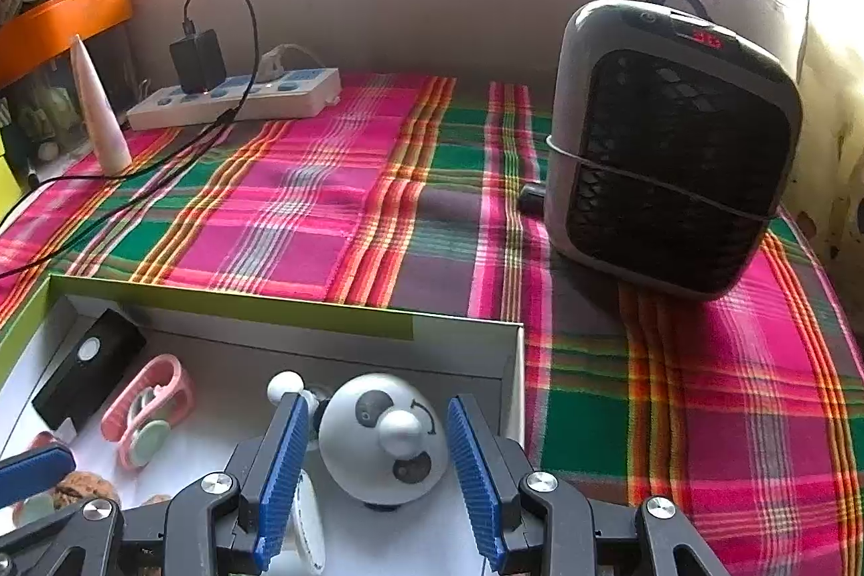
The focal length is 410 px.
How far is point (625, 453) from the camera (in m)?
0.128
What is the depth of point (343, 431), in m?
0.125
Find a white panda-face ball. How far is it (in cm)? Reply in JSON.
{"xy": [382, 442], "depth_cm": 12.1}
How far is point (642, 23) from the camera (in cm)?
10.2
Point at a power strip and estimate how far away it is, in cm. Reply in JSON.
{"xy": [301, 91], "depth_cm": 32.8}
